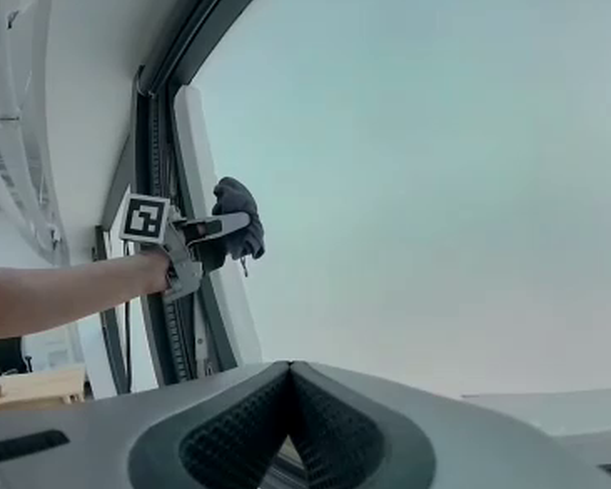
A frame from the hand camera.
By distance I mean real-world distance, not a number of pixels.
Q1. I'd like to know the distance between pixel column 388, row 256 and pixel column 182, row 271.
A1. Roughly 0.285 metres in a straight line.

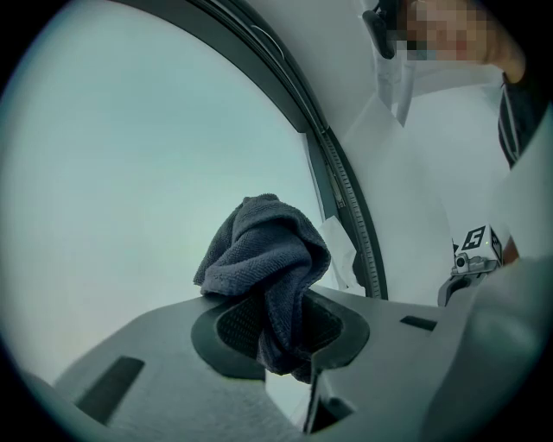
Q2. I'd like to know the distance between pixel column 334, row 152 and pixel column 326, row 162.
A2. Roughly 0.048 metres in a straight line.

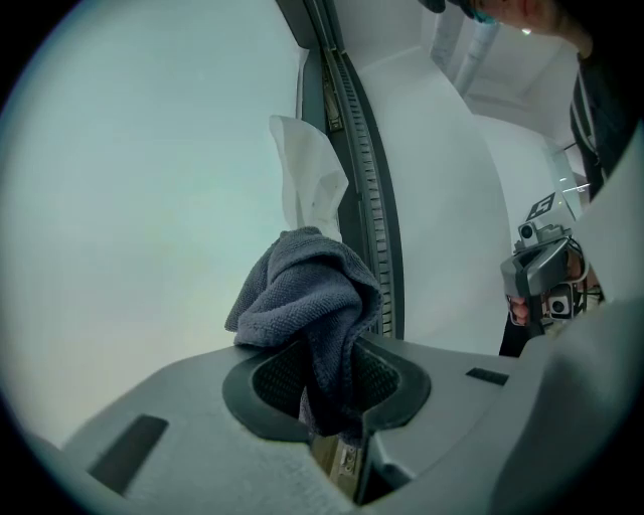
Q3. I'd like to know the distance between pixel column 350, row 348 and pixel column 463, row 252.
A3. Roughly 0.266 metres in a straight line.

